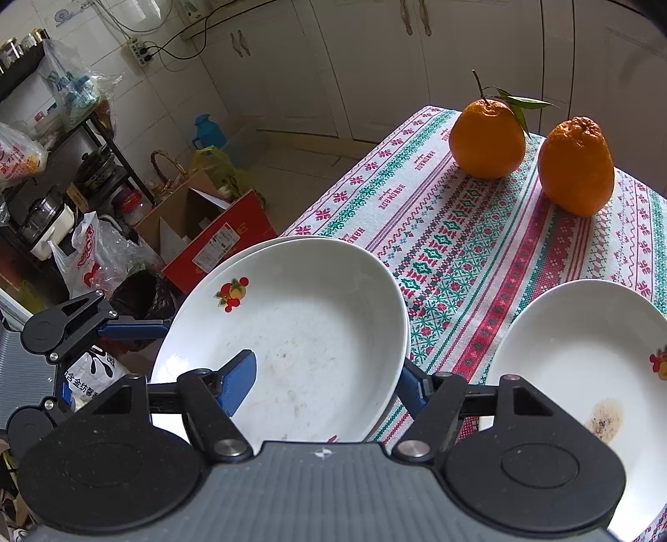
Depth to pixel 457,207, please. (in mm) Digits only.

261

How much distance separates the camera from pixel 365,245 (mm)? Digits only.

264

Calculate the distance from pixel 247,98 to pixel 451,432. (in mm) Digits only.

1698

is pixel 304,112 closer than 3000 mm to the camera

Yes.

